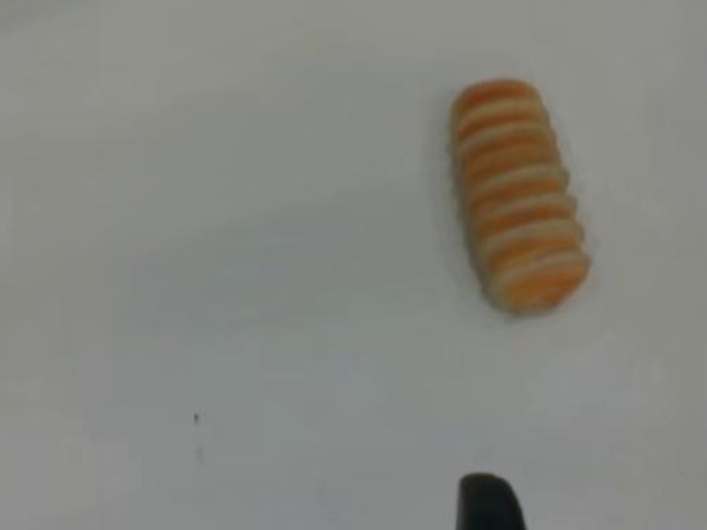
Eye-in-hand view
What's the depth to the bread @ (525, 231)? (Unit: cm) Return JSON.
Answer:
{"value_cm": 48.6}
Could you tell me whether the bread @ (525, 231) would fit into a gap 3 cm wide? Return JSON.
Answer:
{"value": false}
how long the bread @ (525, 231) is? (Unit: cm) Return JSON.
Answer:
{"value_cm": 14.9}
